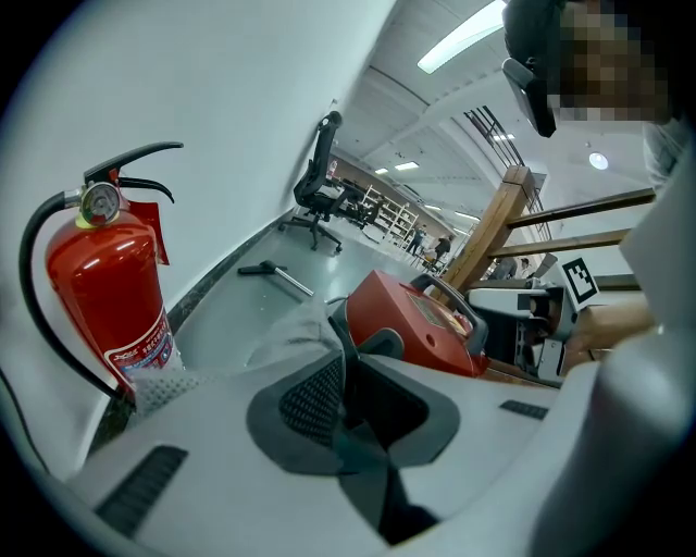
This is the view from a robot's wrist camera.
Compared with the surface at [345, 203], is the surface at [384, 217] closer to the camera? no
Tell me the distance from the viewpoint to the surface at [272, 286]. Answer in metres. ~0.75 m
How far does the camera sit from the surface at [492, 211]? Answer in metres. ~0.76 m
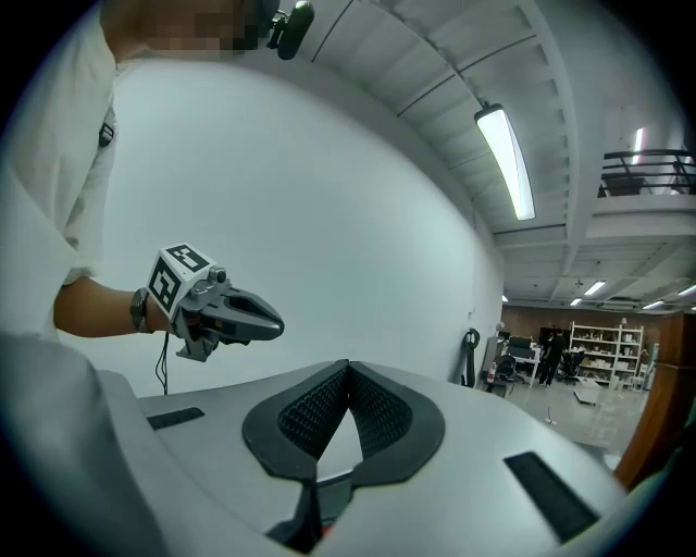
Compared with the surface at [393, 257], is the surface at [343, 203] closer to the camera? yes
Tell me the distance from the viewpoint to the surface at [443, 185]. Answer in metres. ~1.14 m
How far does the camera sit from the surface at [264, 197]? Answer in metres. ~0.51 m
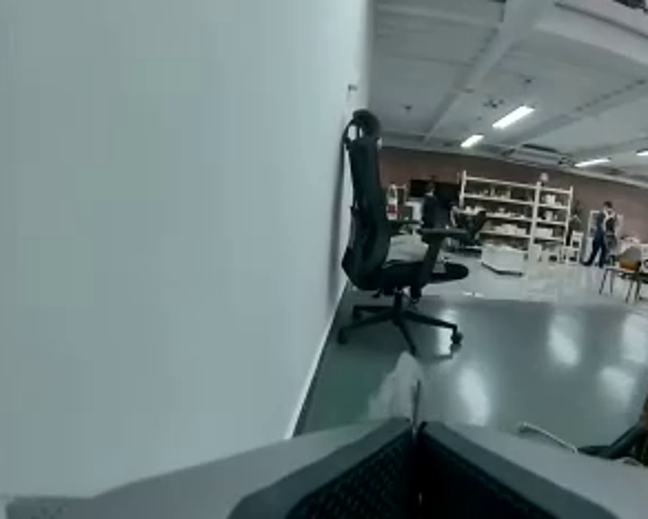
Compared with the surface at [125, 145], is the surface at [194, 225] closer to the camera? no
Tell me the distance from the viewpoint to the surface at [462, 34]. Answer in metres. ~2.80 m
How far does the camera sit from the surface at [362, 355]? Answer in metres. ~1.55 m
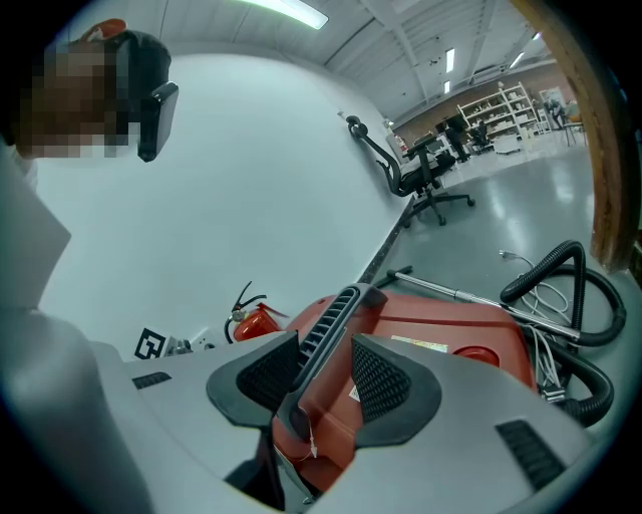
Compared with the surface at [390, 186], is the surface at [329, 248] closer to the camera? yes
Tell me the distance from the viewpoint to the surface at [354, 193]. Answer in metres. ~1.01 m
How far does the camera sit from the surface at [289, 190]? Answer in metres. ~0.68 m
